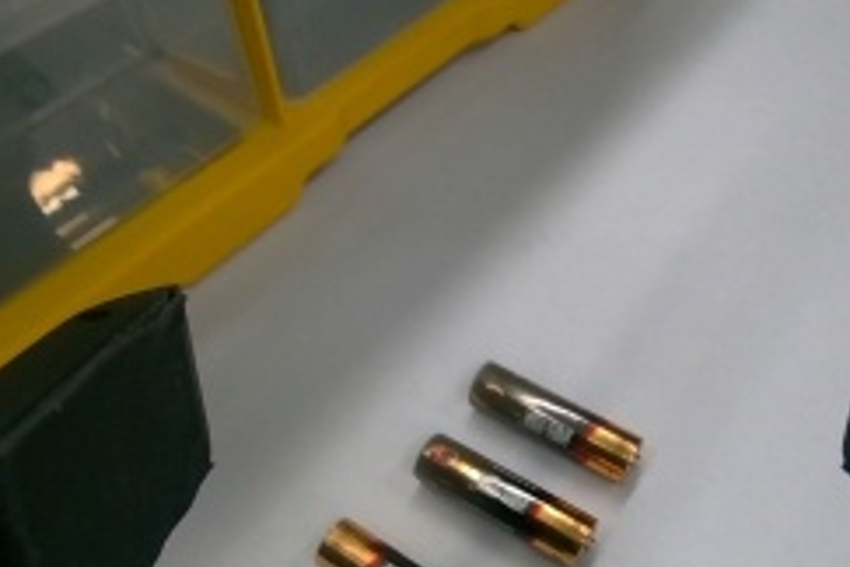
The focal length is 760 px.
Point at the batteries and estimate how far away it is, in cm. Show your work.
Location: (501, 509)
Edges: (419, 452), (591, 548)
Apparent span = √((591 − 419)² + (548 − 452)²) = 197 px
Actual span ≈ 5.0 cm
Depth = focal length × actual span ÷ apparent span = 760 × 5.0 ÷ 197 = 19.3 cm
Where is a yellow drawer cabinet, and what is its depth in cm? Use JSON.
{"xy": [5, 239], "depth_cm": 20.0}
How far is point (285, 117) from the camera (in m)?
0.255
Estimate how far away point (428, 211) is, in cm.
26.9
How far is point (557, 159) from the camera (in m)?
0.284
